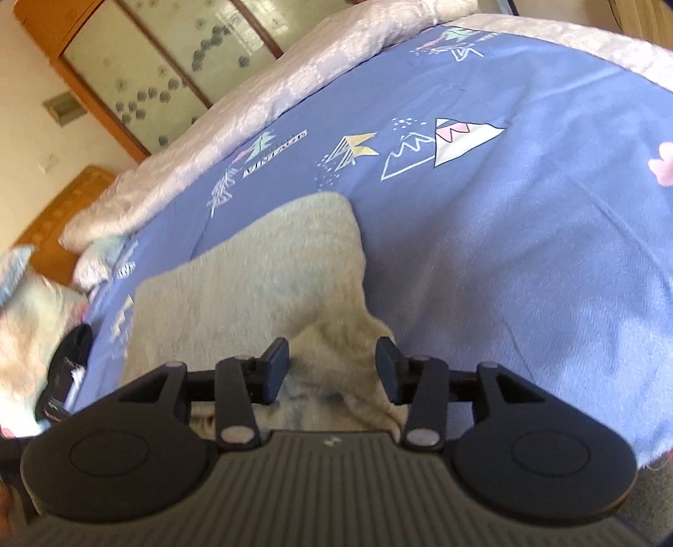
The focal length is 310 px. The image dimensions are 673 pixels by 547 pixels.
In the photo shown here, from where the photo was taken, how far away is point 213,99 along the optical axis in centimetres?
201.9

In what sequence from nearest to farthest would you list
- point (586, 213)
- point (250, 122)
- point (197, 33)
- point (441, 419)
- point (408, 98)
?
point (441, 419), point (586, 213), point (408, 98), point (250, 122), point (197, 33)

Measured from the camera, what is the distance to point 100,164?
1.759 metres

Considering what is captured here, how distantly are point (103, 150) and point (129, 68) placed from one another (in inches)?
26.52

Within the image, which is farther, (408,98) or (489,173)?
(408,98)

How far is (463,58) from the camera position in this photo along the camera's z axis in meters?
0.446

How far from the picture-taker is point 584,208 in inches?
6.55

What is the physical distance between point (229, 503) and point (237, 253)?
250mm

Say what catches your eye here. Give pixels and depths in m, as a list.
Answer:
- wooden wardrobe (125, 63): 1.634 m

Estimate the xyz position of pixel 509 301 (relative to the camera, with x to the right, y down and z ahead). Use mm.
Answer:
(110, 19, 166)

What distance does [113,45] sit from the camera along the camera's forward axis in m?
1.493

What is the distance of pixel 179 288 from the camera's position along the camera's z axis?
11.43 inches

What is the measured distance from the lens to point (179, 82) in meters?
1.866

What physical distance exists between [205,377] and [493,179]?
25.6 centimetres

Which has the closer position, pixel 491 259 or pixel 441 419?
pixel 441 419

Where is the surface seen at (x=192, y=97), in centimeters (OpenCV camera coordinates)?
(-102.3, -131.6, 196.7)

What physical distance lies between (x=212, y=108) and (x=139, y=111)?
3.624 feet

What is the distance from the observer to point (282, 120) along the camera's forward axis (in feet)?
2.602
